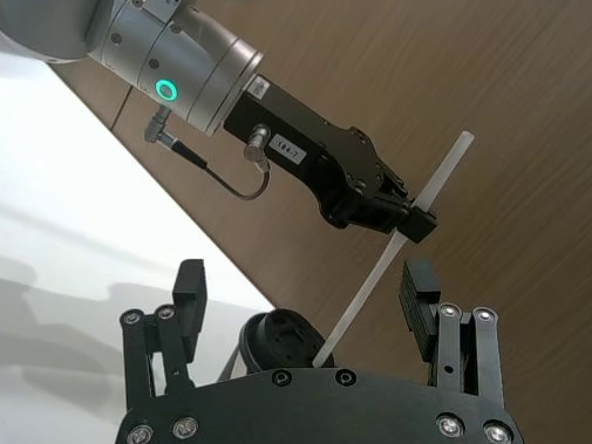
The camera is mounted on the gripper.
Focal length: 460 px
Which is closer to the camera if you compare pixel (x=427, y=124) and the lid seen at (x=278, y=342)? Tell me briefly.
The lid seen at (x=278, y=342), I think.
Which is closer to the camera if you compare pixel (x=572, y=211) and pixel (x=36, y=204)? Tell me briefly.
Pixel (x=572, y=211), I think.
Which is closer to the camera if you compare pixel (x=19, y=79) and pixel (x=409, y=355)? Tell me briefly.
Pixel (x=409, y=355), I think.
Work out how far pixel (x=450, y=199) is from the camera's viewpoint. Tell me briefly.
About 48.3 centimetres from the camera.
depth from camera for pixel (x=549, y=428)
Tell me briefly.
Estimated at 45.2 centimetres.
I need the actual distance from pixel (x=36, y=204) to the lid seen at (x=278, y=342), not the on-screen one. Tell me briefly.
roughly 32.5 centimetres
